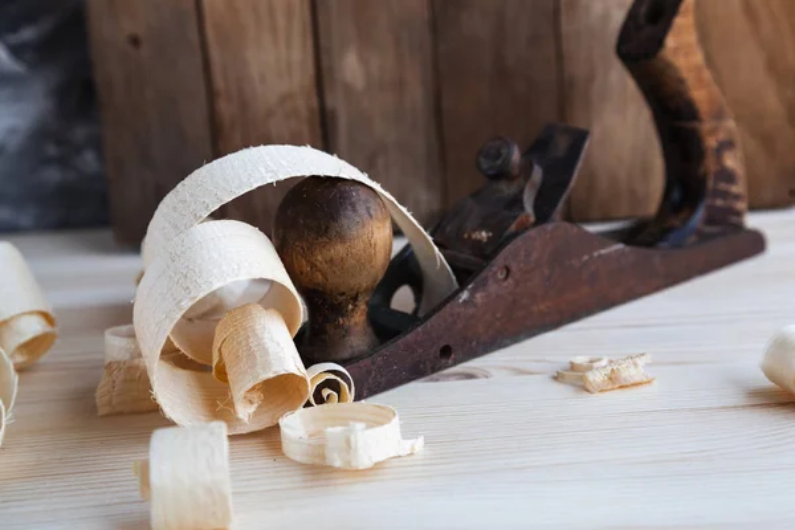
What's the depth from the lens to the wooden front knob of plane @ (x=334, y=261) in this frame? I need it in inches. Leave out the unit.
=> 22.6
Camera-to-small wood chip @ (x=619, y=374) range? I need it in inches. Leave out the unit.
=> 23.0
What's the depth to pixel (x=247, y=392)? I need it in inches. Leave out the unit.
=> 21.7
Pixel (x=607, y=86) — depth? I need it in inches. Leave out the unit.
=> 33.5
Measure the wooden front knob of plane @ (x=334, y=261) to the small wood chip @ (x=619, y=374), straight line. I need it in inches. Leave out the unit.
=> 4.9
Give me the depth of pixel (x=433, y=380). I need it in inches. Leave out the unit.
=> 23.8
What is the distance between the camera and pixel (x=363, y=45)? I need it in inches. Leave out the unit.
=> 33.1
